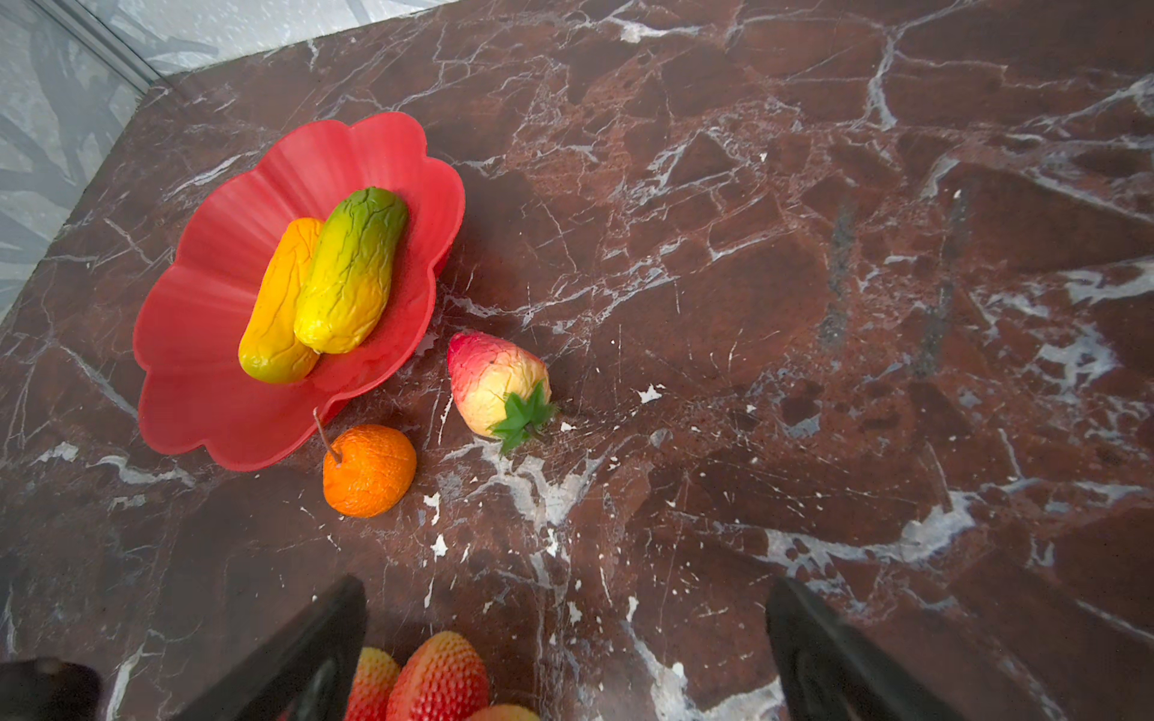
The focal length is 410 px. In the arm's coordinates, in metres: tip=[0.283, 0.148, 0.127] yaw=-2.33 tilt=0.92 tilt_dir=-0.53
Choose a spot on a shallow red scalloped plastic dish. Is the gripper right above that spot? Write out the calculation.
Shallow red scalloped plastic dish: at (206, 407)
Where the gripper would land: (627, 574)
Offset right in the picture ~ -0.268 m
Offset up in the picture ~ 0.095 m
Picture right, in the arm's axes = (cos(yaw), sin(yaw)) = (cos(-2.33), sin(-2.33)) = (-0.688, -0.725)
Picture up, in the arm's axes = (-sin(yaw), cos(yaw)) = (0.725, -0.688)
Move = offset right * picture right + offset up * picture up = -0.268 * (-0.688, -0.725) + 0.095 * (0.725, -0.688) = (0.253, 0.129) m
New position = tip + move = (0.283, 0.148) + (0.253, 0.129) = (0.536, 0.277) m
Distance to move = sqrt(0.253**2 + 0.129**2) = 0.284 m
Lined up (within 0.02 m)? 0.284 >= 0.02, so no
